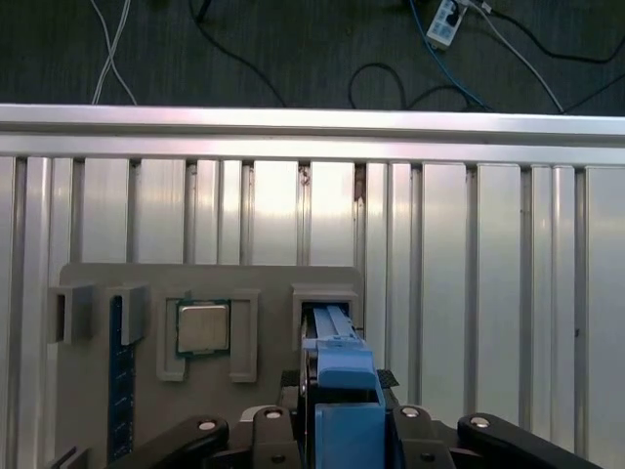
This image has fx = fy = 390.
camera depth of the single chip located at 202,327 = 25 cm
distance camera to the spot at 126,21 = 112 cm
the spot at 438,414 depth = 27 cm
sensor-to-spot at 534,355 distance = 28 cm
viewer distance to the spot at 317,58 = 112 cm
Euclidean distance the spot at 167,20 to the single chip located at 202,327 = 116 cm
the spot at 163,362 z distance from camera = 25 cm
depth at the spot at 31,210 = 27 cm
